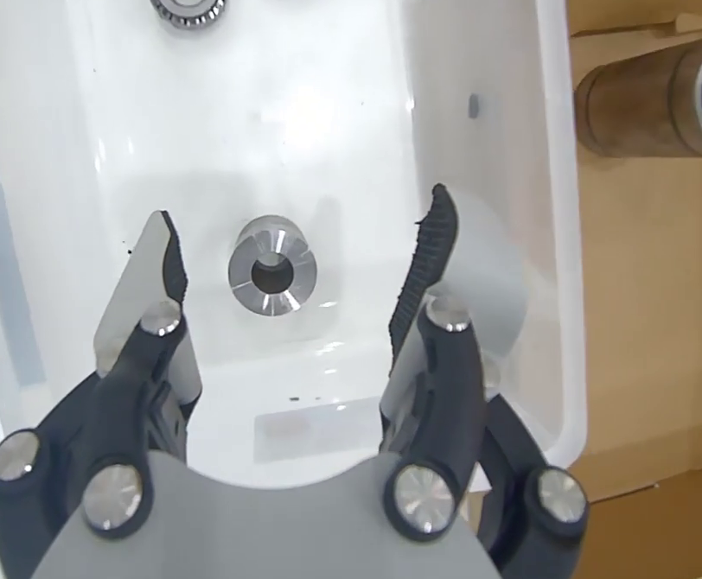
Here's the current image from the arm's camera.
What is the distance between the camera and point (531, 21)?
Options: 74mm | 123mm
123mm
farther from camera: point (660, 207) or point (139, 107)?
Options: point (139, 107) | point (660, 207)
point (660, 207)
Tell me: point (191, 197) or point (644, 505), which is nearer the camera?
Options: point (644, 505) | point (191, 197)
point (191, 197)
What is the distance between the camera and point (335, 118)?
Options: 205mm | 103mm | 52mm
205mm
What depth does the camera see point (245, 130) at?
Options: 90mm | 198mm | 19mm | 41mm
198mm
